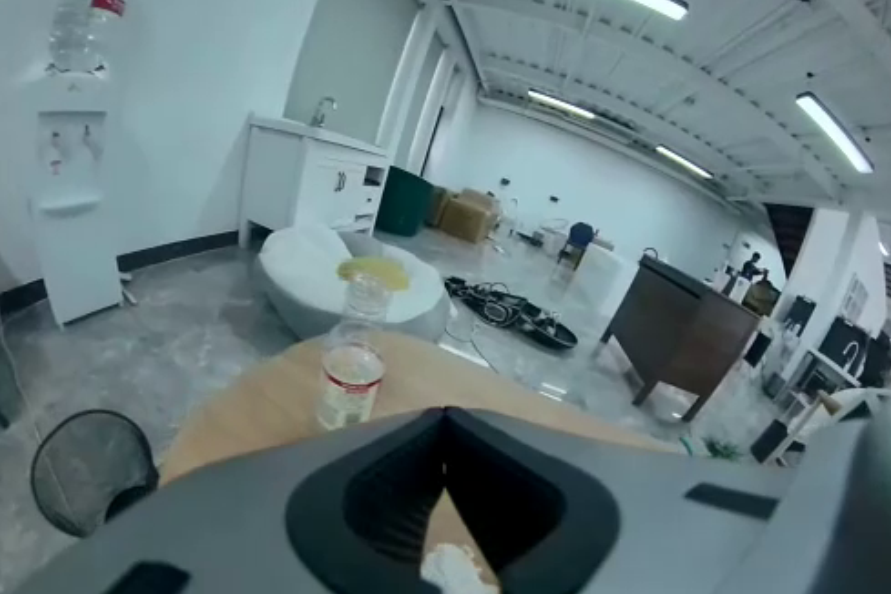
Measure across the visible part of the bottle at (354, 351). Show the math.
Real size: about 5.2 cm
Edges: (324, 349), (379, 354)
Size in pixels = sqrt((379 - 324)^2 + (354 - 349)^2) = 55 px
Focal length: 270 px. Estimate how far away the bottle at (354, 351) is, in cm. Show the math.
Distance from the camera = focal length * real size / size in pixels = 270 * 5.2 / 55 = 25.5 cm
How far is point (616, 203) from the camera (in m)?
4.62
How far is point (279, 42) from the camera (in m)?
1.13
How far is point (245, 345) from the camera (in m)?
0.86
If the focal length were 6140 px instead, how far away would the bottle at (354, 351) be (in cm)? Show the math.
Distance from the camera = focal length * real size / size in pixels = 6140 * 5.2 / 55 = 580.5 cm
